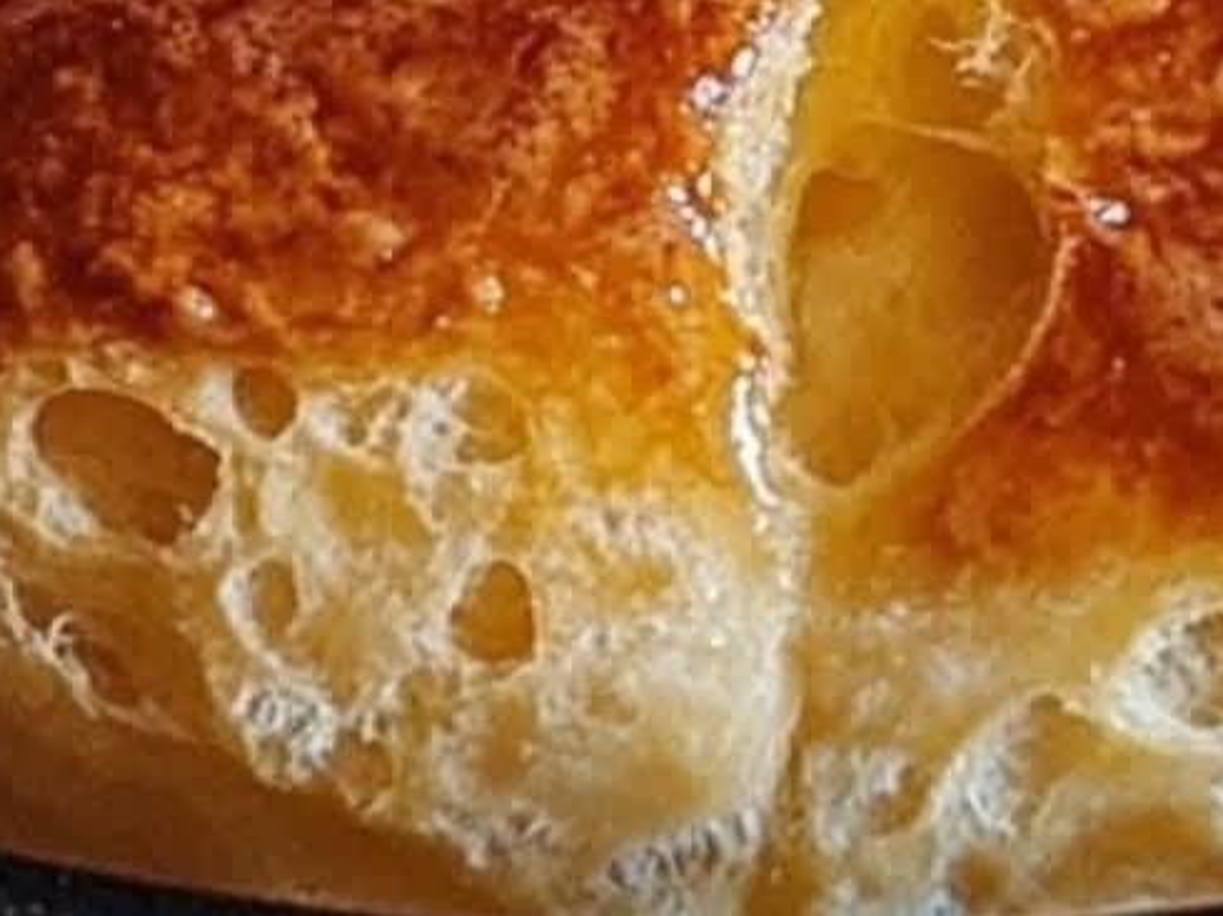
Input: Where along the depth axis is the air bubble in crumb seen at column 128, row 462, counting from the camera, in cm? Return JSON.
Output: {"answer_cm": 40}
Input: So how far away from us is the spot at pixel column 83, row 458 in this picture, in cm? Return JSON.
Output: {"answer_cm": 40}
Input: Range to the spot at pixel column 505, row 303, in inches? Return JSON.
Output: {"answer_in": 15}
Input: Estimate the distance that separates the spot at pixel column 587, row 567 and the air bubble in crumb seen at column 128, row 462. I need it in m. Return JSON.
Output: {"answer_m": 0.03}
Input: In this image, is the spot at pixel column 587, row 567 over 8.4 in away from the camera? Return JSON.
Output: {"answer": true}
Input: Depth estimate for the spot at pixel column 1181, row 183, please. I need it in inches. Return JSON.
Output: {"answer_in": 16}
